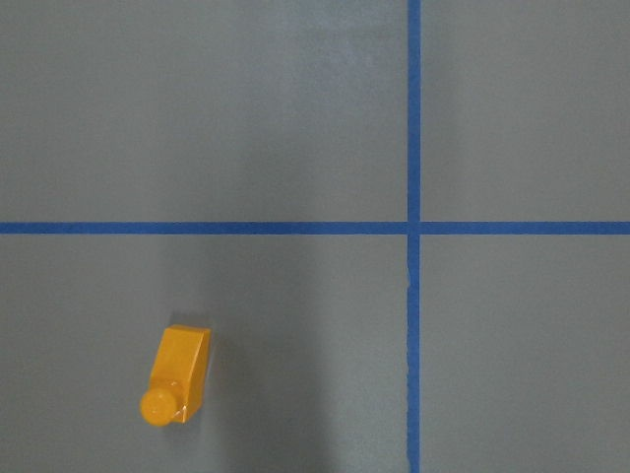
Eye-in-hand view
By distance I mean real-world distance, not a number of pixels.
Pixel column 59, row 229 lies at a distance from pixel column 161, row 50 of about 17 centimeters.
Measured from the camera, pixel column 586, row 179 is 35 centimeters away.
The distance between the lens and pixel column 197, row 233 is 37 centimeters.
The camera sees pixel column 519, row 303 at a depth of 35 centimeters.
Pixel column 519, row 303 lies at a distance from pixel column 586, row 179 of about 11 centimeters.
